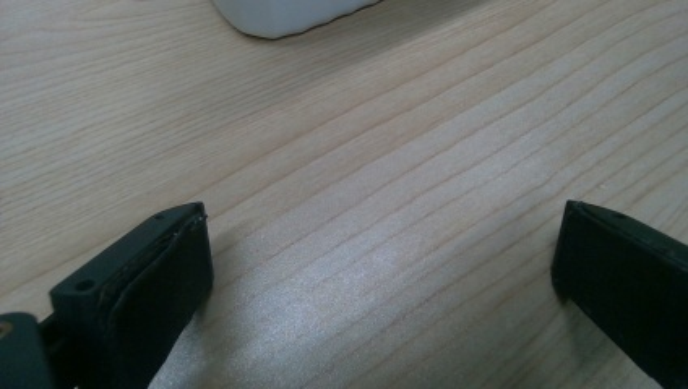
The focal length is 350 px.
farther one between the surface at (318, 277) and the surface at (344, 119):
surface at (344, 119)
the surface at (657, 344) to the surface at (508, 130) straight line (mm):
77
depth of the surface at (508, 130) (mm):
122
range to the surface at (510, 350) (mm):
92
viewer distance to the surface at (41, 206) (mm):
110
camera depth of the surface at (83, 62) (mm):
136
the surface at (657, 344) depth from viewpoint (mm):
62
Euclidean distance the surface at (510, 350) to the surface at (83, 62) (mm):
179
